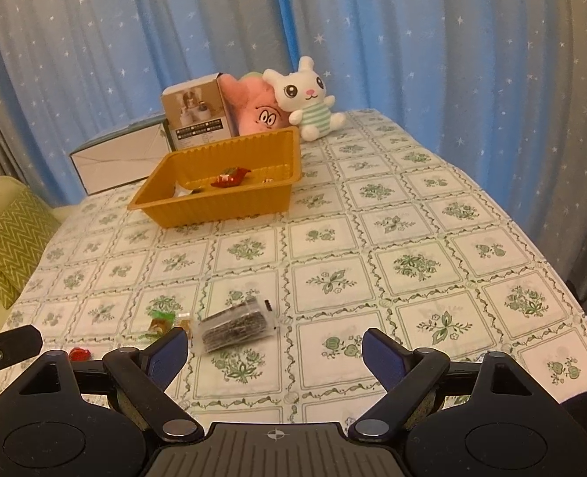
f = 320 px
Q1. What's the range from the camera to point (336, 18)?
A1. 0.722 metres.

Q2. distance camera point (42, 206)
A2. 1.168 metres.

Q3. What's nearer the camera in this picture, point (464, 206) or point (462, 426)?
A3. Point (462, 426).

Q4. From this vantage point, how far off is point (341, 60)?
A4. 0.797 metres.

Q5. Point (546, 358) and point (376, 208): how much farther off is the second one?
A5. 0.244 metres.

Q6. I'd like to know the distance between point (336, 18) and point (464, 206).
A6. 0.617 metres.

